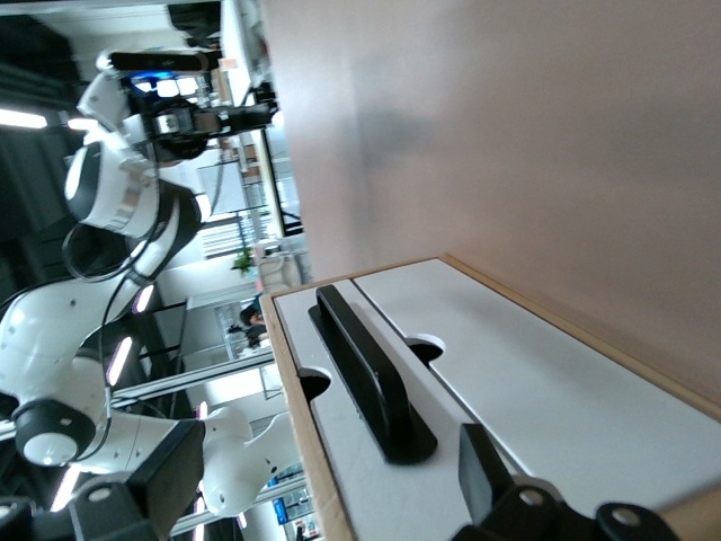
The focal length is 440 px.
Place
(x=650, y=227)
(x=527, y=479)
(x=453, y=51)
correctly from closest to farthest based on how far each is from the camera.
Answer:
(x=527, y=479), (x=650, y=227), (x=453, y=51)

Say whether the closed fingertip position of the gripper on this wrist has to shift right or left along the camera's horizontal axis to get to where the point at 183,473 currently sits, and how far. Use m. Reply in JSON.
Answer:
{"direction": "left", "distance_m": 0.045}

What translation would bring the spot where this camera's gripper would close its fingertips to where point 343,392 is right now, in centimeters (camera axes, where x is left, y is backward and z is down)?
(0.1, -9.5, 1.2)

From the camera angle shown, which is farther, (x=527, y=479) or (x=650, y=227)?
(x=650, y=227)

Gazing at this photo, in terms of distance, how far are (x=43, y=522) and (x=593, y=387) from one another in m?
0.235

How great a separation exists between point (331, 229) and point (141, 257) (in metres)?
0.464

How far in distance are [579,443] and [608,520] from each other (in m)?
0.112

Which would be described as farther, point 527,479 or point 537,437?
point 537,437

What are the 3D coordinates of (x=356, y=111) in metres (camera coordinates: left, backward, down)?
(0.010, -0.643, -0.238)

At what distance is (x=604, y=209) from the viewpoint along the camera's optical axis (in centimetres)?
23.7

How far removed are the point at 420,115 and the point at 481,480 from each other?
0.396 metres

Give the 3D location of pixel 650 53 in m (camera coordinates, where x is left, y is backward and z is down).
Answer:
(-0.126, -0.189, -0.096)

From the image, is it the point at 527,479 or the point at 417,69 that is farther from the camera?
the point at 417,69

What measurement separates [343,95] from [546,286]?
50.4 cm

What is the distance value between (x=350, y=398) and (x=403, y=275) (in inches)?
8.02

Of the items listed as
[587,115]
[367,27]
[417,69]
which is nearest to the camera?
[587,115]

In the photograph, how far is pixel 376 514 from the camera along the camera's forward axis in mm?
177

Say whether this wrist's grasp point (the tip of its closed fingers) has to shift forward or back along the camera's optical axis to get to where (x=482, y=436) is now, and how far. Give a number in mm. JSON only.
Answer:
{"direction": "back", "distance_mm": 29}

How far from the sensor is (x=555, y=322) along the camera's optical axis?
295mm

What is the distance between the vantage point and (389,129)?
539 mm

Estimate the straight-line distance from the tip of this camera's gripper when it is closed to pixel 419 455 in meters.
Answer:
0.058

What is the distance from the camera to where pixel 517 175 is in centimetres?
31.3

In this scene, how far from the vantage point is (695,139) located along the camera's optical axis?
17.9cm

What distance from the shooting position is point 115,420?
2.221ft

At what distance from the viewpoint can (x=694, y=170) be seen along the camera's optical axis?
182 mm

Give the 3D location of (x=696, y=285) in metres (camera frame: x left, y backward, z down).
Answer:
(-0.149, -0.194, 0.006)

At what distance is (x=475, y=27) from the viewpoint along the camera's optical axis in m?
0.327
